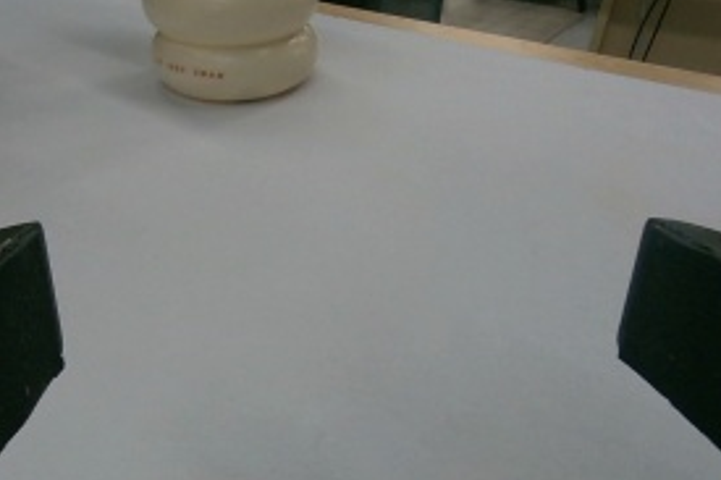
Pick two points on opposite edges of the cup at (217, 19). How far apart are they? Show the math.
Physical span ≈ 9.1 cm
Opposite edges: (148, 19), (310, 19)
Apparent span = 310 - 148 = 162 px
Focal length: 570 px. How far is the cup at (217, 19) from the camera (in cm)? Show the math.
Distance = focal length × physical span / apparent span = 570 × 9.1 / 162 = 32.0 cm
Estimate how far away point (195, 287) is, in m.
0.208
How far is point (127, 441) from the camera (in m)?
0.158
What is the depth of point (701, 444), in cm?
15.3
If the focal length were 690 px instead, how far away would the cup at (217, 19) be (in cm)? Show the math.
Distance = focal length × physical span / apparent span = 690 × 9.1 / 162 = 38.8 cm
